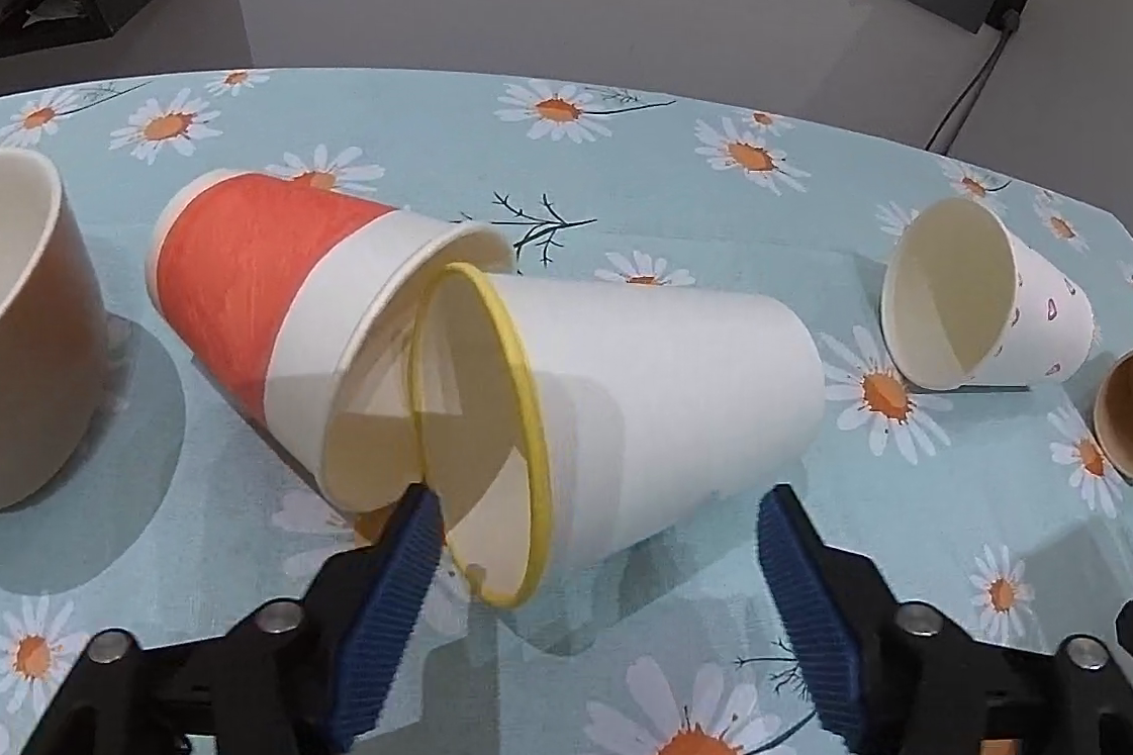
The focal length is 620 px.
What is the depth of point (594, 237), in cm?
24.5
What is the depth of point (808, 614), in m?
0.087
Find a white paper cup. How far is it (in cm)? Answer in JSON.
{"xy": [583, 416], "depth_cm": 11.0}
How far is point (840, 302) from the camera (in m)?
0.253
